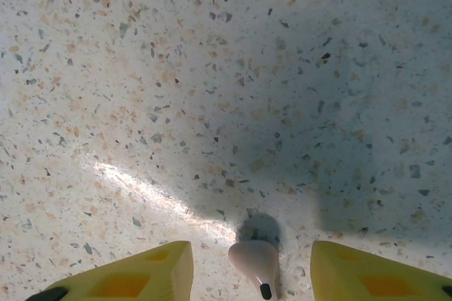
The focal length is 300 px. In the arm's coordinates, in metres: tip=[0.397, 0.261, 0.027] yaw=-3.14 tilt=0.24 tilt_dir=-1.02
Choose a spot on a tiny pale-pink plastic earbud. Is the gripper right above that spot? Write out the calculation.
Tiny pale-pink plastic earbud: at (255, 258)
Going straight down, the gripper lands at: (253, 243)
Error right in the image ≈ 0.001 m
Error up in the image ≈ -0.003 m
Image right, in the arm's axes = (cos(yaw), sin(yaw)) = (cos(-3.14), sin(-3.14)) = (-1.000, -0.002)
Image up, in the arm's axes = (-sin(yaw), cos(yaw)) = (0.002, -1.000)
Move = error right * image right + error up * image up = 0.001 * (-1.000, -0.002) + (-0.003) * (0.002, -1.000) = (-0.001, 0.003) m
New position = tip + move = (0.397, 0.261) + (-0.001, 0.003) = (0.396, 0.264) m
Distance to move = sqrt((-0.001)^2 + 0.003^2) = 0.003 m
Lined up (within 0.02 m)? 0.003 < 0.02, so yes
